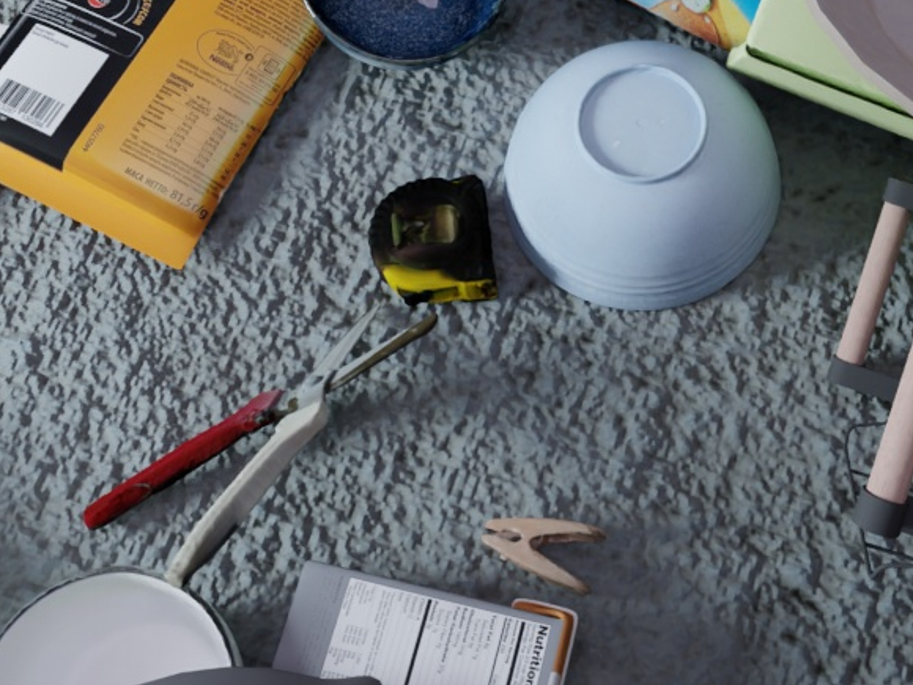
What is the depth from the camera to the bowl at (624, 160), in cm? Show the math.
Opposite edges: (503, 175), (780, 175)
Physical size parallel to the image plane: about 14.4 cm
Size in pixels = 780 - 503 = 277 px
Focal length: about 1440 px
Depth = focal length * physical size / size in pixels = 1440 * 14.4 / 277 = 74.9 cm
